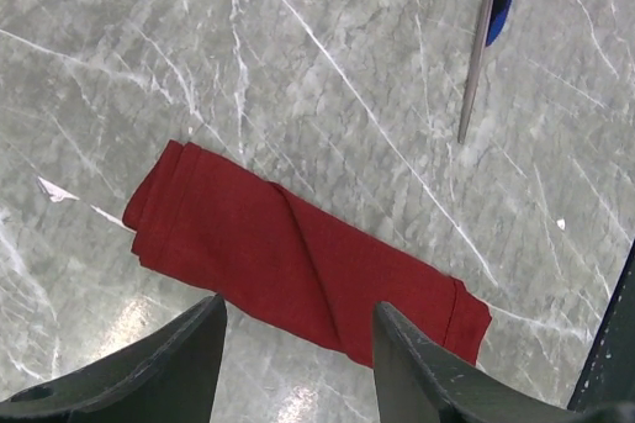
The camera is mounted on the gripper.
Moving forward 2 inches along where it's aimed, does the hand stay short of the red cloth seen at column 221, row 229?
Yep.

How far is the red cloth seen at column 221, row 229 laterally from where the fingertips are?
Left by 57 millimetres.

